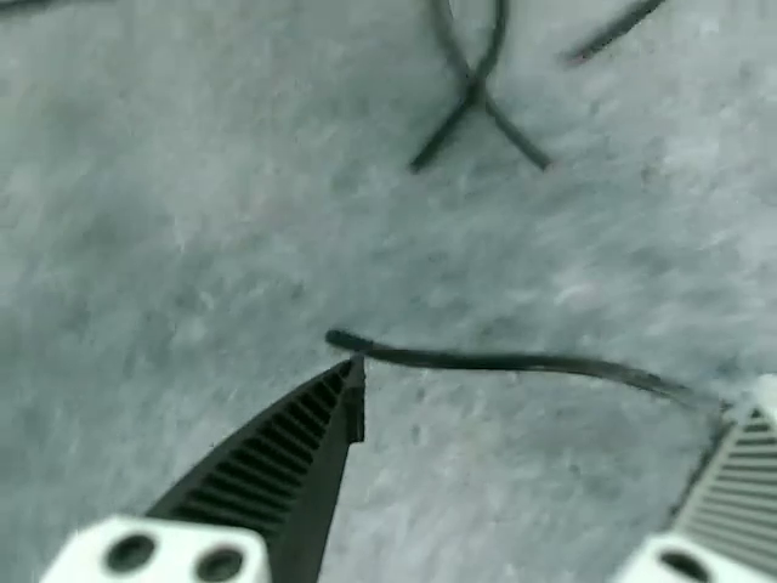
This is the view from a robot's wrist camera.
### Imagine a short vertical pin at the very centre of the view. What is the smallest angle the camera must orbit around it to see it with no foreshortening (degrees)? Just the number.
81

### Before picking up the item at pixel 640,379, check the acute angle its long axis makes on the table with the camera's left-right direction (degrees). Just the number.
7

